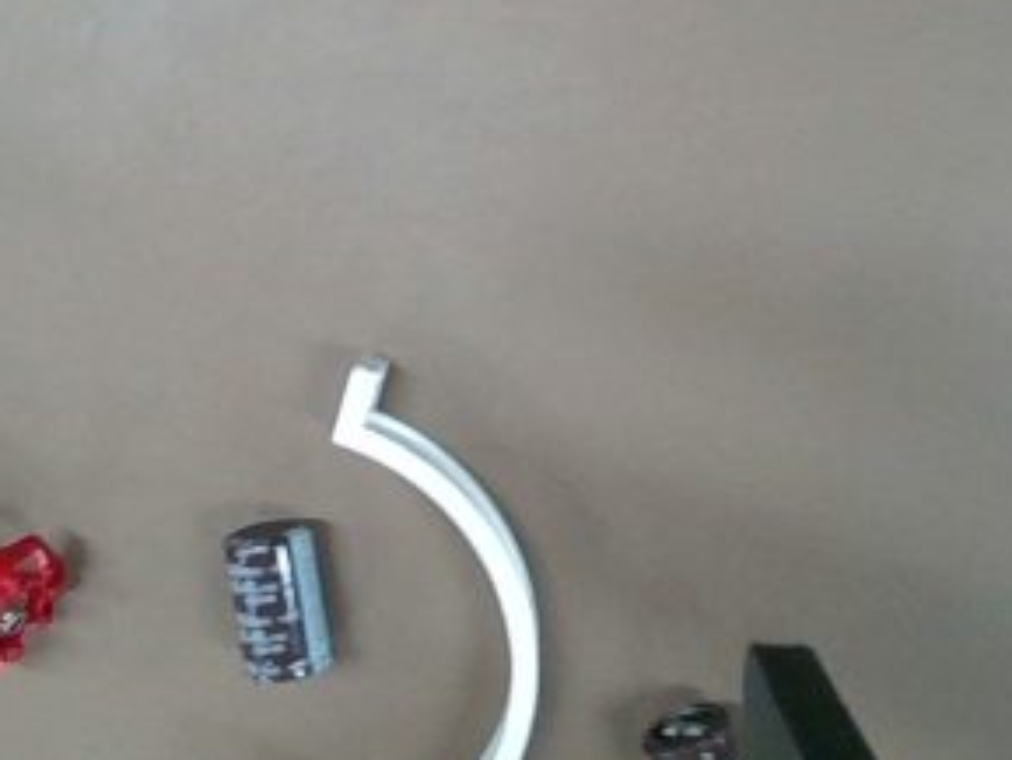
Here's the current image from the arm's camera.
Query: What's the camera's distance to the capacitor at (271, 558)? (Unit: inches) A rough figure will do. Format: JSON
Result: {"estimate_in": 17}
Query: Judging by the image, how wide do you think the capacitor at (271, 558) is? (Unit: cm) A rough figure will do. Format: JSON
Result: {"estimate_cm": 3}
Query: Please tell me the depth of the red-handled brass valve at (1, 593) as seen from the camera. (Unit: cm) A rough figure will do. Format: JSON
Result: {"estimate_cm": 43}
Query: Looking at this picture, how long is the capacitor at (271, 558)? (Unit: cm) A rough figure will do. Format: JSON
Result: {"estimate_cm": 5}
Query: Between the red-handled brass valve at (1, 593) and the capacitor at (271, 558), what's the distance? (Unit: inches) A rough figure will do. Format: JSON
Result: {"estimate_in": 3}
